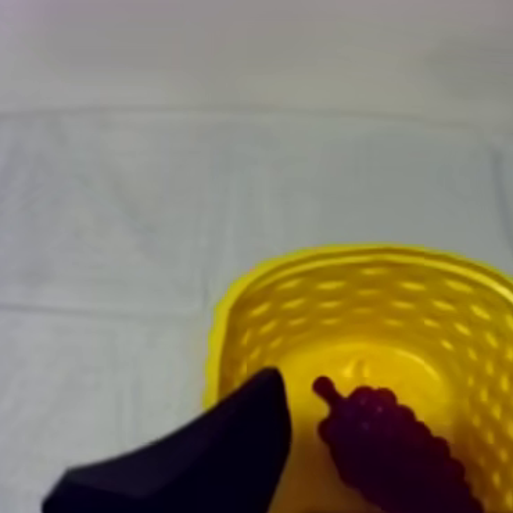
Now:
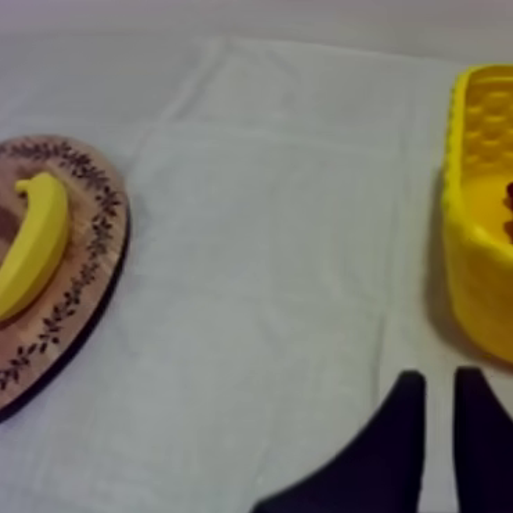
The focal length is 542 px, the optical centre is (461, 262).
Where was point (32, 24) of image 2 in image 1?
out of view
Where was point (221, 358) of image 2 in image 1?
out of view
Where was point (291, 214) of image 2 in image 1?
[91, 435]
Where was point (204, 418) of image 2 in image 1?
out of view
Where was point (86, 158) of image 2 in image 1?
out of view
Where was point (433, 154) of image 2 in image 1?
hidden
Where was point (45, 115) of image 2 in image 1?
out of view
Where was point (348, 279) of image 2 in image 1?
out of view
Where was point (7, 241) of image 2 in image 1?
out of view
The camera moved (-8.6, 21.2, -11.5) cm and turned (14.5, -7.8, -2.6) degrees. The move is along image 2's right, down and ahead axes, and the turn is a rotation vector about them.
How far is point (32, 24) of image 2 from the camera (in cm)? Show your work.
Match in image 1: out of view, so can't triangulate
Depth ≈ 51.7 cm
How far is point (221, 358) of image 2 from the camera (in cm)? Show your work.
Match in image 1: out of view, so can't triangulate
Depth ≈ 30.0 cm
